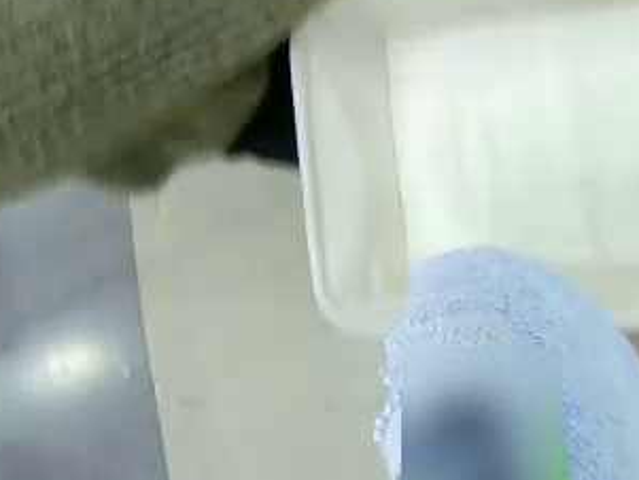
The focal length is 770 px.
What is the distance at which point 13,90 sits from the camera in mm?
345

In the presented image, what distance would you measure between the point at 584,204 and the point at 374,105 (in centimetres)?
16.5

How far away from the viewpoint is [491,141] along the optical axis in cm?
54.0

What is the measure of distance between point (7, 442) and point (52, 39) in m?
1.725

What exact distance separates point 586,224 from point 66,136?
34.2cm

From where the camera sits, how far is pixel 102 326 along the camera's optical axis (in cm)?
170.4

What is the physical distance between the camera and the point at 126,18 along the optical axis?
354 millimetres

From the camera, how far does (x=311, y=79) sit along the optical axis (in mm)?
502

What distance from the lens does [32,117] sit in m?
0.358

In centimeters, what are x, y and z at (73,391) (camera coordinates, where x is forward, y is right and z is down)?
(173.3, -58.4, 35.2)

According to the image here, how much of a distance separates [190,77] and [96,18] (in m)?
0.064

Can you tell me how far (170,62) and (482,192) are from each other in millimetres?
260

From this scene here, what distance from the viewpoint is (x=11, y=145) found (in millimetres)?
363

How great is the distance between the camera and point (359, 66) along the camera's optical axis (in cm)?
53.5

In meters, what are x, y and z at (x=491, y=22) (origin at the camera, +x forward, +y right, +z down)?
(0.521, 0.120, -0.155)

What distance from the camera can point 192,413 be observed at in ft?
5.336

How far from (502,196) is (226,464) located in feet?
4.087

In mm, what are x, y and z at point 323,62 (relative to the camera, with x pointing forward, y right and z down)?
(511, 2, -119)
